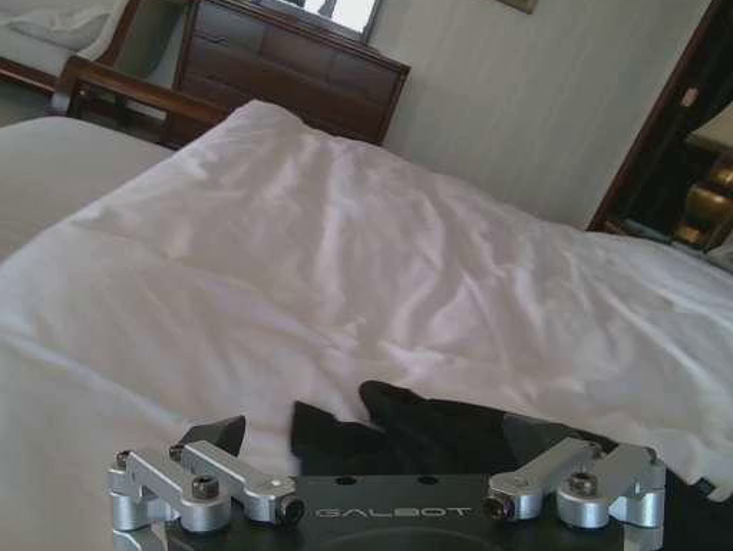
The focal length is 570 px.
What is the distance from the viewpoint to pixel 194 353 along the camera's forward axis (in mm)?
394

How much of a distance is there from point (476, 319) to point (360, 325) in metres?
0.167

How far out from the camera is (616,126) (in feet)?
11.920

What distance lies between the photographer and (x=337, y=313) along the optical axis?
1.935ft

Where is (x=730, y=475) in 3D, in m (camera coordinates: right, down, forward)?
(0.363, 0.200, 0.566)

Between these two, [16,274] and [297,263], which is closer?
[16,274]

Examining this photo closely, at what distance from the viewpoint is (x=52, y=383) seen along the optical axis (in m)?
0.299

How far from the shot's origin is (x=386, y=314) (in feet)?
2.074

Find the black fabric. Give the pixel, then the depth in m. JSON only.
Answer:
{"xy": [436, 428], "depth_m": 0.400}

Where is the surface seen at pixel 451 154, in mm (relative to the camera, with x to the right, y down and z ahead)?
(533, -765, 3634)

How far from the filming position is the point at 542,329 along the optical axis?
0.749 metres

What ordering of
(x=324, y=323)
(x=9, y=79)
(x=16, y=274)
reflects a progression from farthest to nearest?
(x=9, y=79)
(x=324, y=323)
(x=16, y=274)

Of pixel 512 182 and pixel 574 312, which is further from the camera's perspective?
pixel 512 182

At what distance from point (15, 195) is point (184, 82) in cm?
221.0

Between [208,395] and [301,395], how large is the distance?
0.077m

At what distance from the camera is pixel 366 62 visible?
2.963 metres

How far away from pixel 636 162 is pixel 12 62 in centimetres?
348.1

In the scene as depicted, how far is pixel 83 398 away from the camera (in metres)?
0.304
